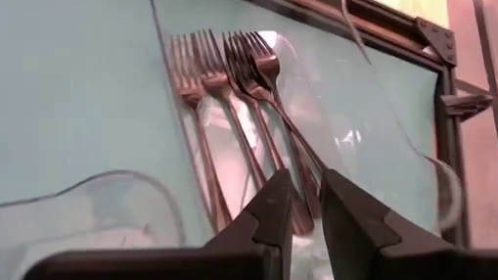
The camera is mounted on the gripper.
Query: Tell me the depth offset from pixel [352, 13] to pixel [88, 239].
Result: About -15.6 centimetres
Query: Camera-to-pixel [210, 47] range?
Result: About 33.7 centimetres
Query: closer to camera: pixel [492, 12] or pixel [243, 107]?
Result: Pixel [243, 107]
